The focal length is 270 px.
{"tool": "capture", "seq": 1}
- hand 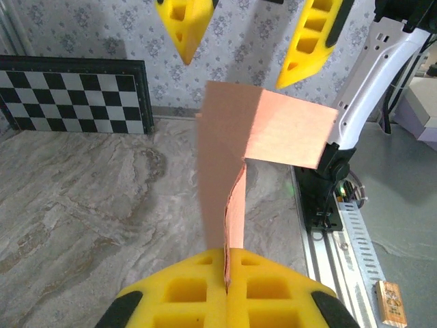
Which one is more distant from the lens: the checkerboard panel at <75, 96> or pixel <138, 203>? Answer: the checkerboard panel at <75, 96>
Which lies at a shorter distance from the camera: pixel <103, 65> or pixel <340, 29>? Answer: pixel <340, 29>
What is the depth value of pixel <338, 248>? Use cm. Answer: around 48.0cm
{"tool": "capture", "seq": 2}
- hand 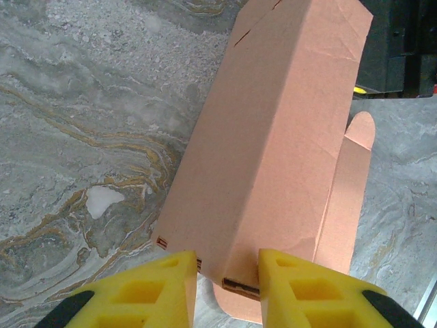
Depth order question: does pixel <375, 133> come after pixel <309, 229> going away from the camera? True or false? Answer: true
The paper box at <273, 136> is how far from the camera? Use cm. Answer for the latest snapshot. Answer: around 10.3cm
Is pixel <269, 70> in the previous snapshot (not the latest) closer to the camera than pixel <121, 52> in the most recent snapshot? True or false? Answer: false
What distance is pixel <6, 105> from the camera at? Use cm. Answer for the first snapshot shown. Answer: around 63.9cm
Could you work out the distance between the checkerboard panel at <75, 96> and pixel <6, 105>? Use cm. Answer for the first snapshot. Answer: around 17.9cm
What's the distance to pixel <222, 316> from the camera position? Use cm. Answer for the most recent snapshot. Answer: around 19.1cm
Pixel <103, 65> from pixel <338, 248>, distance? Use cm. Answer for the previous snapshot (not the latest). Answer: around 60.1cm
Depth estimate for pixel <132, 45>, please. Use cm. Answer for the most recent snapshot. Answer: around 18.2cm
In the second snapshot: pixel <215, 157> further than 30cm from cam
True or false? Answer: false
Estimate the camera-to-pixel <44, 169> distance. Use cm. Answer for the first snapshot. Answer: around 59.3cm
